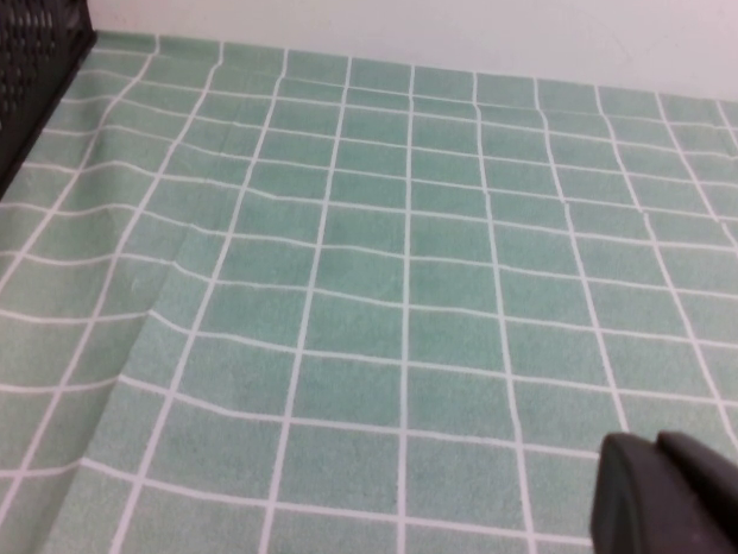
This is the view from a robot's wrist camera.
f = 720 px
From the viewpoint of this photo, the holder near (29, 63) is 0.36 metres away.
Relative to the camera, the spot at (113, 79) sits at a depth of 0.40 metres.
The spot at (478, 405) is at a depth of 0.27 metres.
